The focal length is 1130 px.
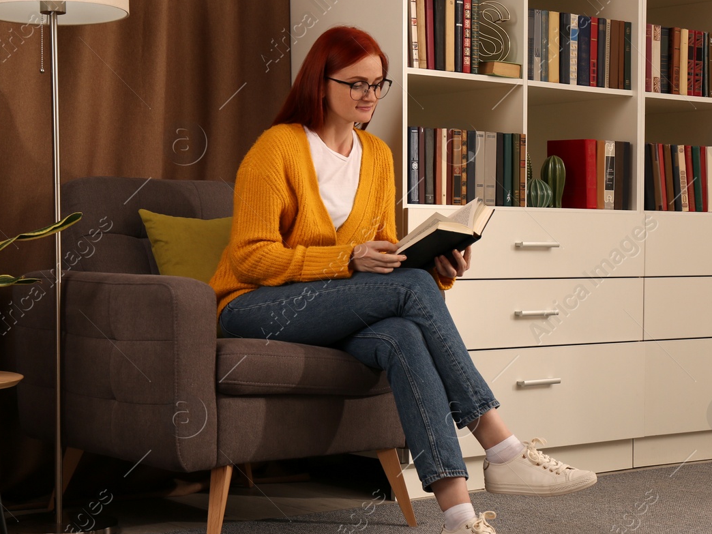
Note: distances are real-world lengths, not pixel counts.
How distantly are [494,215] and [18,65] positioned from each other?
1205mm

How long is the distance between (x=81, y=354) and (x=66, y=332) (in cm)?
7

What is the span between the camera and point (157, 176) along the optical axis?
288cm

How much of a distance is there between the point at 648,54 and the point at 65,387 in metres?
1.90

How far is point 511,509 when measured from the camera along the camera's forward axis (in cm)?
254

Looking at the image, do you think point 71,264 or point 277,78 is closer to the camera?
point 71,264

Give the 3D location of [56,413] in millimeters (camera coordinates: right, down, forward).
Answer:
(-608, 298, 2268)

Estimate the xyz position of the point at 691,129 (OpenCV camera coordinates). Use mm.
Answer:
(1058, -434, 3587)

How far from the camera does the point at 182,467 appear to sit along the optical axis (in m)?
2.06

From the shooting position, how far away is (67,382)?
7.60 feet

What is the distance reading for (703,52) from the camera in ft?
11.0

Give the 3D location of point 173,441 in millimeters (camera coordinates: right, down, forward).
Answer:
(-336, 322, 2059)

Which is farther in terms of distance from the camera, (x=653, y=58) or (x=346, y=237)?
(x=653, y=58)

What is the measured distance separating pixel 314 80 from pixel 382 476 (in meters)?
1.07

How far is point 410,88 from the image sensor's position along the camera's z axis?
9.99ft

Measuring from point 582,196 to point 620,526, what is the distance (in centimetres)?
104

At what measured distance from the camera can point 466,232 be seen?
2.12m

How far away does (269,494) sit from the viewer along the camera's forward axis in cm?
279

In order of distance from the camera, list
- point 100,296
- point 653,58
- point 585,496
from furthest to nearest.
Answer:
point 653,58, point 585,496, point 100,296

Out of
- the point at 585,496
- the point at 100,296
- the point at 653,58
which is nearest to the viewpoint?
the point at 100,296

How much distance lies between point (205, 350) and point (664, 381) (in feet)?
5.17

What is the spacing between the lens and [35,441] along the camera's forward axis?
265 centimetres
